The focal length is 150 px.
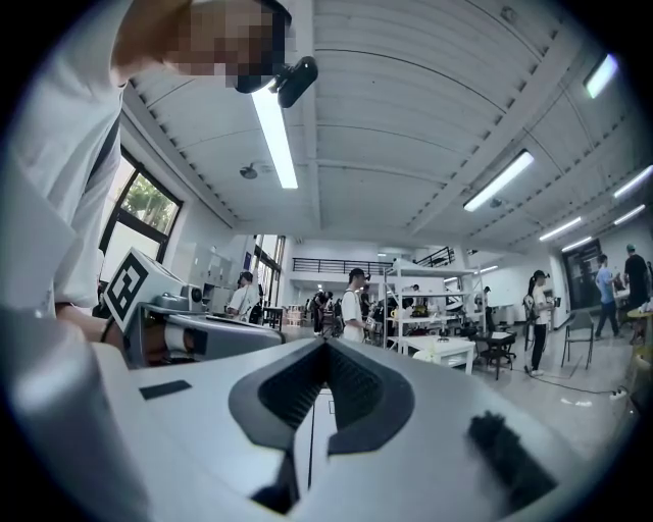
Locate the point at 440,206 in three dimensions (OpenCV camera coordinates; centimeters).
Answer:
(179.4, -86.9, 206.9)

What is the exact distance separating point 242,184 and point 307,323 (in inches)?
181.92

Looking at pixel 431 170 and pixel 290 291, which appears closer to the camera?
pixel 431 170

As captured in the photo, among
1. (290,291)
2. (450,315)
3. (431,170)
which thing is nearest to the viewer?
(431,170)

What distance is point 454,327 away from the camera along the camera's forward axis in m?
2.301

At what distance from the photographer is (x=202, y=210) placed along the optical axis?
7.140ft

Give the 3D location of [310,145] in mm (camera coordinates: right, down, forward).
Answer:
(-181, -1186, 1355)

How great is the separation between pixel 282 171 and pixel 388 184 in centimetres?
150.4

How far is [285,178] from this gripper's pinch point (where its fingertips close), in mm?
1857

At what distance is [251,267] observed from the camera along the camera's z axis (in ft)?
13.449

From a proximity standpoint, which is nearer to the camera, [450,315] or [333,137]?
[333,137]

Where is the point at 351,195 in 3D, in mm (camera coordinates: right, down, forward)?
(377, -1067, 2375)

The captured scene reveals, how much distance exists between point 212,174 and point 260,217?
4.431 ft

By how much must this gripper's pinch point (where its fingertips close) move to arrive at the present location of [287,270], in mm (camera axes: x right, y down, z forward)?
(-1338, 279, 4810)

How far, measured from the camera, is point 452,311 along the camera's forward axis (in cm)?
228.2

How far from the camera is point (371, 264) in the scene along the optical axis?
16.633ft

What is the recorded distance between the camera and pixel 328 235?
3156 mm

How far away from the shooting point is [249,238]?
154.92 inches

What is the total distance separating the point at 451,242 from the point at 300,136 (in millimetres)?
3875

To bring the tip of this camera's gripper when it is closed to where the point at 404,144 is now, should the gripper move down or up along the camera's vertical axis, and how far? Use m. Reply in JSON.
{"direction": "up", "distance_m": 1.391}

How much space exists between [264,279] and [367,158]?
429.9 centimetres

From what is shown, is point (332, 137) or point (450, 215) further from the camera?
point (450, 215)

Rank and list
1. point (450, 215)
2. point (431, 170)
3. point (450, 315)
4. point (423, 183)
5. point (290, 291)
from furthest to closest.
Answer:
point (290, 291) > point (450, 215) > point (450, 315) > point (423, 183) > point (431, 170)

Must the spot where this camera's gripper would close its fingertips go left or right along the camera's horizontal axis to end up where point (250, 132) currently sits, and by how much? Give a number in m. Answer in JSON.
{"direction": "left", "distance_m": 0.871}

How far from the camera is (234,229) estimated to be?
3141 mm

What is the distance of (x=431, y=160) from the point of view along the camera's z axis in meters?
1.533

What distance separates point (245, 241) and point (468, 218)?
5.347 m
